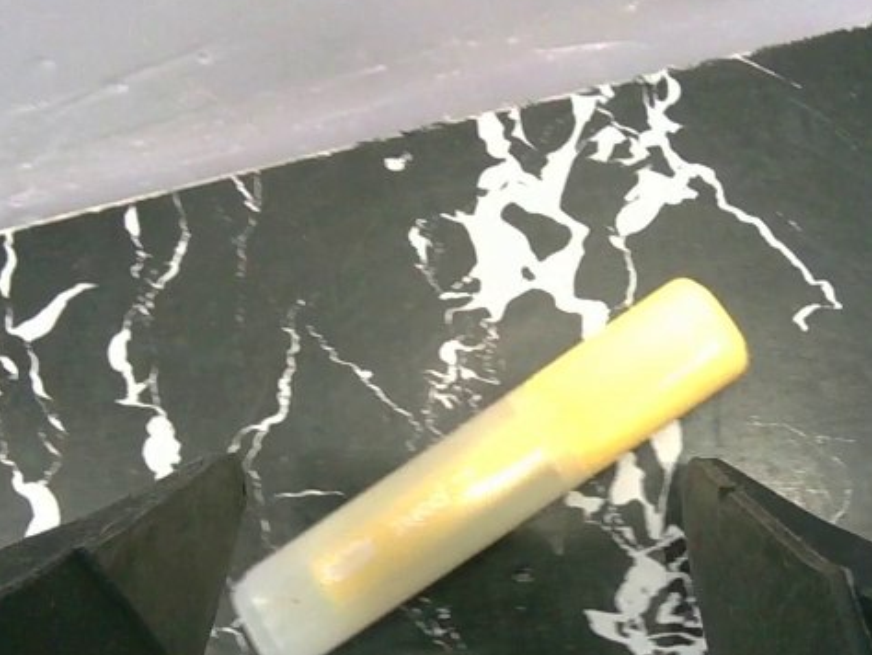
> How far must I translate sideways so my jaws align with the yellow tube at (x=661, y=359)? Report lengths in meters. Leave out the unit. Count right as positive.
+0.041
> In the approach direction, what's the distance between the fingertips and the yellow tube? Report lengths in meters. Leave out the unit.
0.025
